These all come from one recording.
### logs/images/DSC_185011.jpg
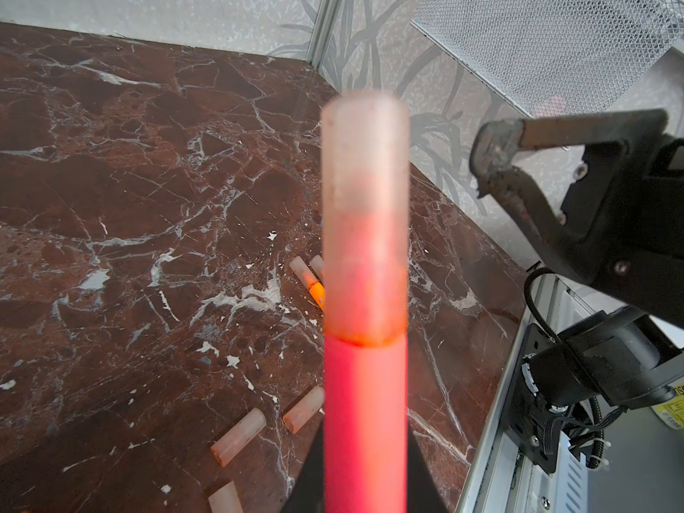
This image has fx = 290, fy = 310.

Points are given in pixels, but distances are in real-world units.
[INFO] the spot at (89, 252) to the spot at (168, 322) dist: 8.8 centimetres
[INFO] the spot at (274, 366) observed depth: 26.2 centimetres
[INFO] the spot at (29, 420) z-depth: 19.2 centimetres
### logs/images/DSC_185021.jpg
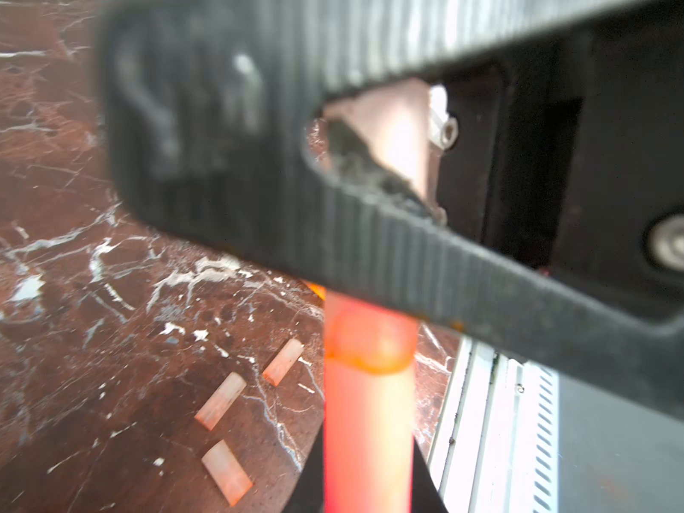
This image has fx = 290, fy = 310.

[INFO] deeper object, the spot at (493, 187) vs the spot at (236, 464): the spot at (236, 464)
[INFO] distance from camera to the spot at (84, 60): 39.2 centimetres
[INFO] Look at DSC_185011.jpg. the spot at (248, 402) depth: 23.9 centimetres
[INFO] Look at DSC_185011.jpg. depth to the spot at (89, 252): 26.3 centimetres
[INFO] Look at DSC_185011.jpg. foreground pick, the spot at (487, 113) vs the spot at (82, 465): the spot at (82, 465)
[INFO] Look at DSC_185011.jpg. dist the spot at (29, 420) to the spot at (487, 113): 71.9 centimetres
